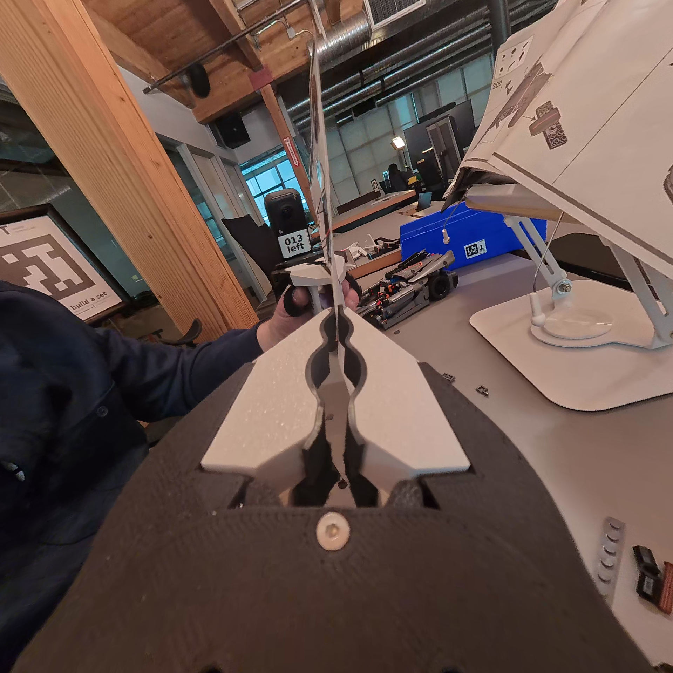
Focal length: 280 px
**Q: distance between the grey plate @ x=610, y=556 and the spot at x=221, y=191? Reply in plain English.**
Measured point to point, the grey plate @ x=610, y=556 and the spot at x=221, y=191 are 559.1 centimeters apart.

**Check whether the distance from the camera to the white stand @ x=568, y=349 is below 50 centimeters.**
Yep.

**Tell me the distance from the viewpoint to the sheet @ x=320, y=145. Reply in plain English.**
The distance from the camera to the sheet @ x=320, y=145 is 14.1 centimeters.

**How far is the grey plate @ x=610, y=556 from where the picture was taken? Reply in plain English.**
The grey plate @ x=610, y=556 appears at a camera distance of 15.9 centimeters.

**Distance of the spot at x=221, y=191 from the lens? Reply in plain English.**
The z-distance from the camera to the spot at x=221, y=191 is 469.2 centimeters.

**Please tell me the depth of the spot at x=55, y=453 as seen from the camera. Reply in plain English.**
The spot at x=55, y=453 lies at roughly 30.5 centimeters from the camera.

